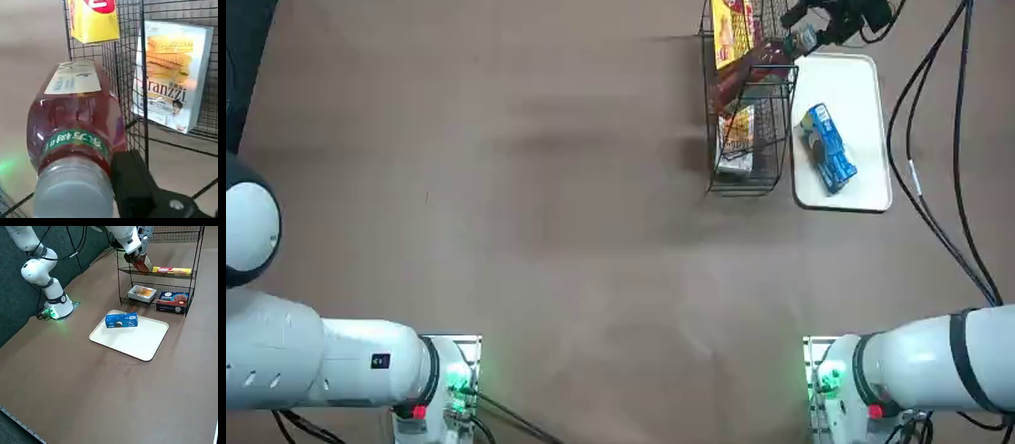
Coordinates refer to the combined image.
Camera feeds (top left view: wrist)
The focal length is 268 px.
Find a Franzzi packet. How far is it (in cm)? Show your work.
Position in the image: (172, 76)
Edge pixels: (163, 124), (177, 23)
Size in pixels = sqrt((177 - 163)^2 + (124 - 23)^2) = 102 px
Actual size: about 15.6 cm
Depth = focal length * actual size / size in pixels = 268 * 15.6 / 102 = 41.0 cm
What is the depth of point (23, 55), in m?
0.709
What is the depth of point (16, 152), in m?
0.864
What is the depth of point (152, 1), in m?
0.430
